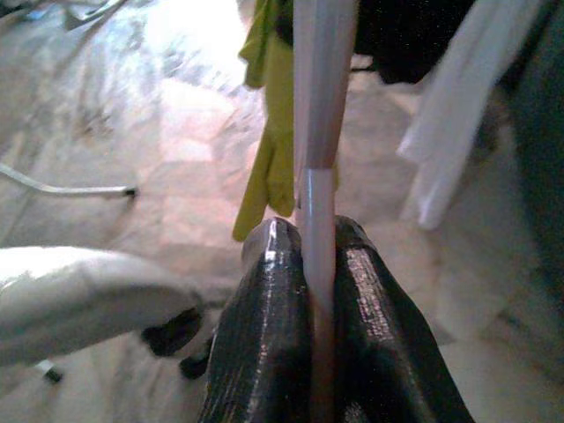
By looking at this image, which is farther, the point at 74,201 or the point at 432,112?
the point at 74,201

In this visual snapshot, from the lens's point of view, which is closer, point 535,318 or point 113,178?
point 535,318

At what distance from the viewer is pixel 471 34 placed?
51.2 centimetres

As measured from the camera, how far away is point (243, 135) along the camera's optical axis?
1056 mm

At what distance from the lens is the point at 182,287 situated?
0.428 m

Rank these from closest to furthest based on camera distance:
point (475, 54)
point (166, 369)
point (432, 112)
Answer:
1. point (475, 54)
2. point (432, 112)
3. point (166, 369)

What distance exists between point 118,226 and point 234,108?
0.488m

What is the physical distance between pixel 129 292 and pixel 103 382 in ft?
1.834

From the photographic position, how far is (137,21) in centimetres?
138.4

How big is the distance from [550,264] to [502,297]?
0.401ft

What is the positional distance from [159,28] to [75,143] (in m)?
0.576

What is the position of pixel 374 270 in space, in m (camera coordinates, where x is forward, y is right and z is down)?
(0.066, 0.017, 0.011)

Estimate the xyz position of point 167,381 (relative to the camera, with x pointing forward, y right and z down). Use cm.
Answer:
(74.8, -24.1, 36.1)

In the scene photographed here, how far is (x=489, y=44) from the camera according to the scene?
1.649ft

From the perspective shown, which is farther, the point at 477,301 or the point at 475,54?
the point at 477,301

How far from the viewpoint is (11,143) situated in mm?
1110

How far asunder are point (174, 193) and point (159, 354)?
58.3cm

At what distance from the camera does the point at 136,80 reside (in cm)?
121.4

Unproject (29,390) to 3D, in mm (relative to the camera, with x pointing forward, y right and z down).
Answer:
(769, -546, 390)

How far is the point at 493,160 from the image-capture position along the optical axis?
37.12 inches

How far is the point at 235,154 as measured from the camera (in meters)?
1.021

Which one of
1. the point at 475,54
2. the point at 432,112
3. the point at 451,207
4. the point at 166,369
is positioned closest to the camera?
the point at 475,54

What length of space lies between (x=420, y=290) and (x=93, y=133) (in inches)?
40.95
